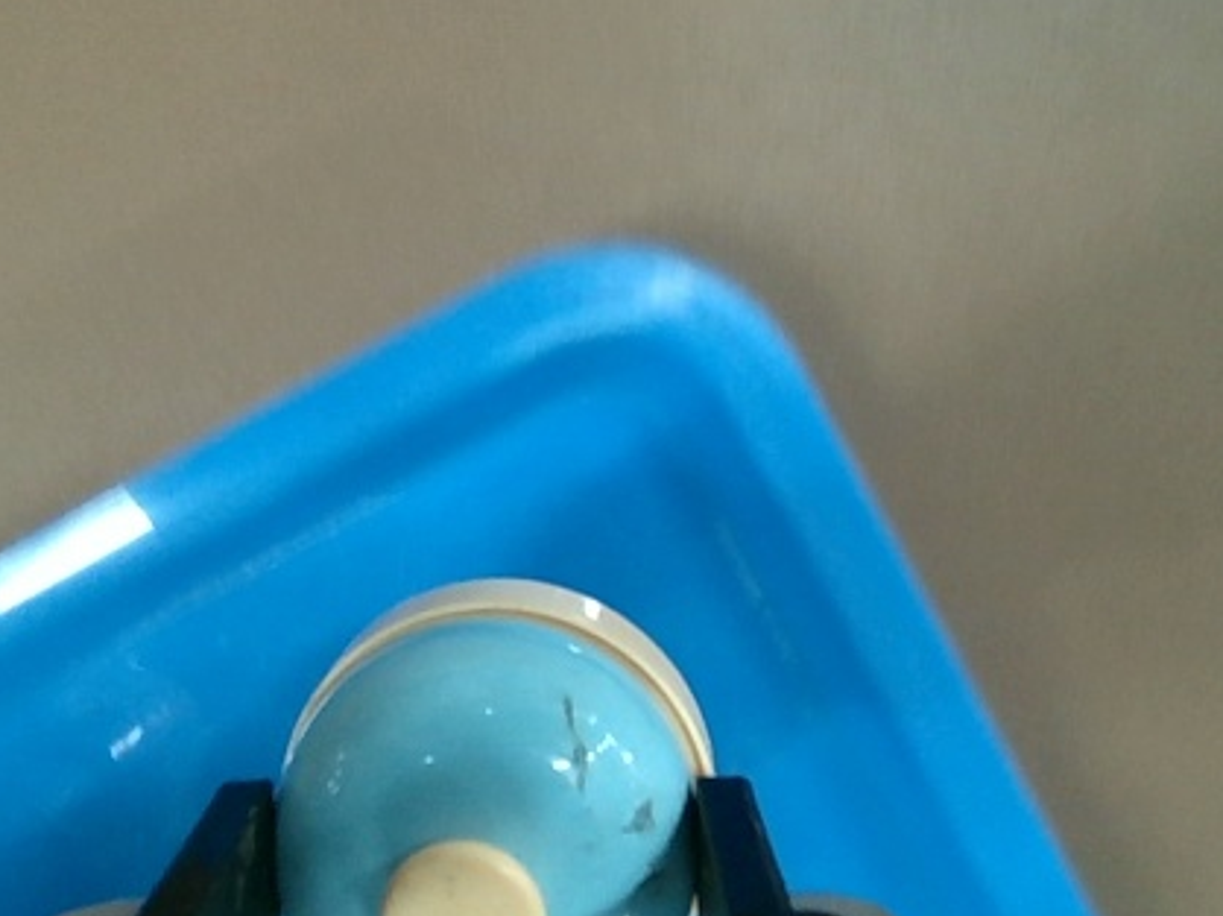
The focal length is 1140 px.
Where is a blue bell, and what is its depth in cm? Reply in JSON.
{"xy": [487, 835], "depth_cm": 13.6}
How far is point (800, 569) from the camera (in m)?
0.20
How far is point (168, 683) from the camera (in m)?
0.23
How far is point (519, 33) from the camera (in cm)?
21.7
